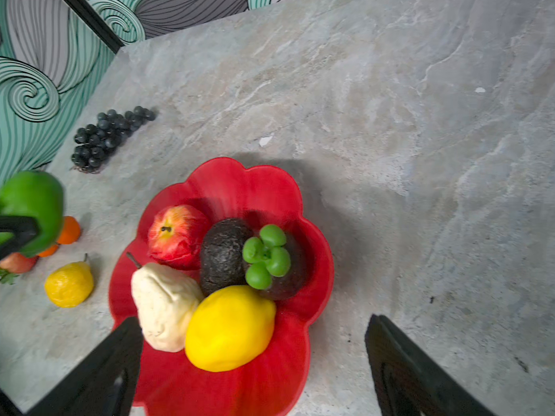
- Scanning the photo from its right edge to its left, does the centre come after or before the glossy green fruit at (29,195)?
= before
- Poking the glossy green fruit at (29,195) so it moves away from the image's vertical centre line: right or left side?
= right
